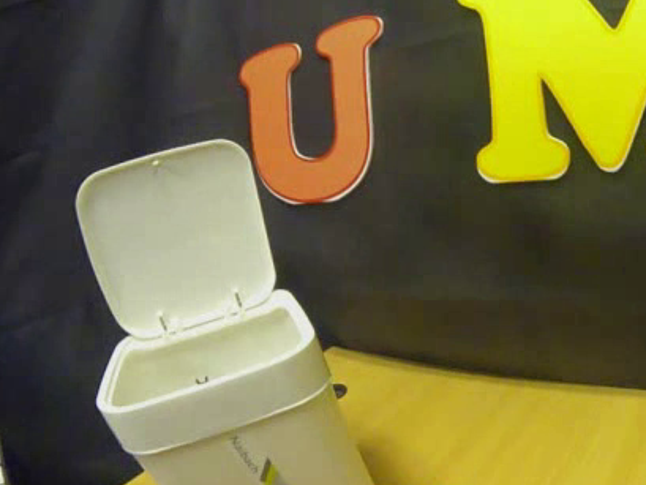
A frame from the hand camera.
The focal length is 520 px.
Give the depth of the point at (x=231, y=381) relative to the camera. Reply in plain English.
The camera is separated from the point at (x=231, y=381) by 0.347 m.
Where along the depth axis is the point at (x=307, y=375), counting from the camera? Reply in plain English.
The picture puts the point at (x=307, y=375) at a depth of 0.373 m.
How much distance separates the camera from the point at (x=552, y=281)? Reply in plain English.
Judging by eye, the point at (x=552, y=281) is 0.553 m from the camera.
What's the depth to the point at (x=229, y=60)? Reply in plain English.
The estimated depth of the point at (x=229, y=60) from the camera is 0.879 m.
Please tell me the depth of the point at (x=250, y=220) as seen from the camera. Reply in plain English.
The camera is separated from the point at (x=250, y=220) by 0.565 m.
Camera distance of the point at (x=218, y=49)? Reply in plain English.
The camera sees the point at (x=218, y=49) at a depth of 0.897 m.
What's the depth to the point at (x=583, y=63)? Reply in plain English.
The camera is separated from the point at (x=583, y=63) by 0.446 m.
